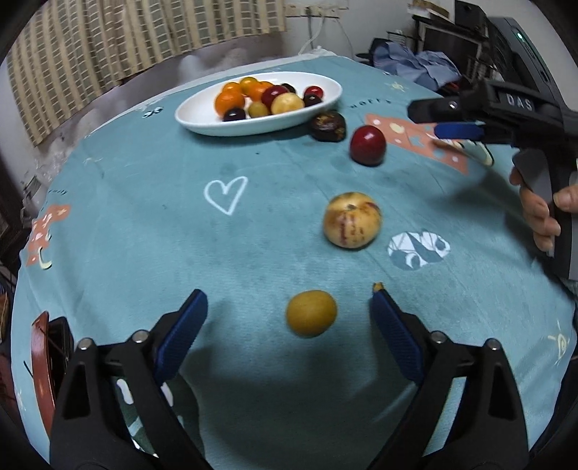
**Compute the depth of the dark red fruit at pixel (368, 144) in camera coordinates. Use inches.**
7.4 in

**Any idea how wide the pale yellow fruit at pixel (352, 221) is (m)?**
0.037 m

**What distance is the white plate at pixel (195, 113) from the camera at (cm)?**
30.1 cm

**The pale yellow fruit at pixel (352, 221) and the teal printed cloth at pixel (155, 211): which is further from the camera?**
the teal printed cloth

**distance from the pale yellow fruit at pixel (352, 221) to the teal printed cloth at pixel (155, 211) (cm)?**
17.9 cm

